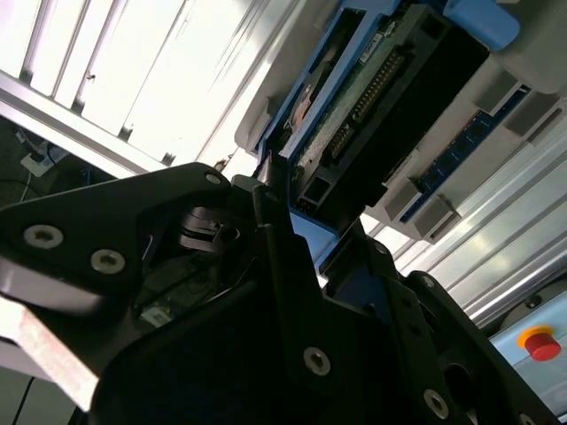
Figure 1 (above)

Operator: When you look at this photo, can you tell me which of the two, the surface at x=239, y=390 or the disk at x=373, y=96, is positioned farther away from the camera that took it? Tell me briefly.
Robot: I'd go with the disk at x=373, y=96.
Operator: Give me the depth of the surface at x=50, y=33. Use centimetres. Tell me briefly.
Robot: About 25.1 centimetres from the camera.
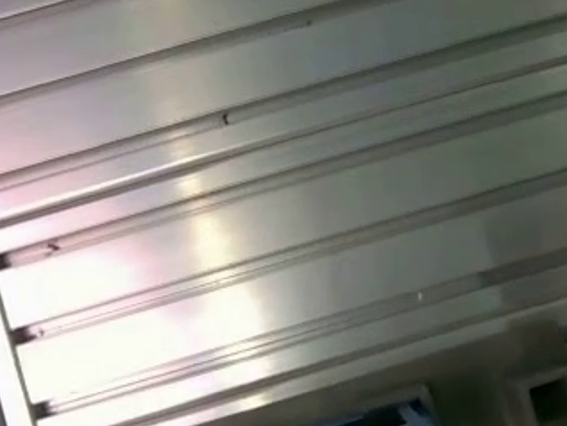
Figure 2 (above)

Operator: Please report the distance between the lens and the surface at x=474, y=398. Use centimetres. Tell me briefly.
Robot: Depth: 34.7 centimetres.
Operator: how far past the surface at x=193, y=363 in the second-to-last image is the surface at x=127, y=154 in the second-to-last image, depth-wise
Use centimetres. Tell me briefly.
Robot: Depth difference is 23.6 centimetres.
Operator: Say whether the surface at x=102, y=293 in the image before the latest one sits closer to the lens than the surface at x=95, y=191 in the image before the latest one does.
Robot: Yes
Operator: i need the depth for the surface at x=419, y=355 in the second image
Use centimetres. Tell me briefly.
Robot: Its depth is about 35.7 centimetres.
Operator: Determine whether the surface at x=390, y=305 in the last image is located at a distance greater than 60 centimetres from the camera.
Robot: No
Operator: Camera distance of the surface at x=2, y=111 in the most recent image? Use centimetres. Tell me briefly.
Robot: 39.5 centimetres, roughly.
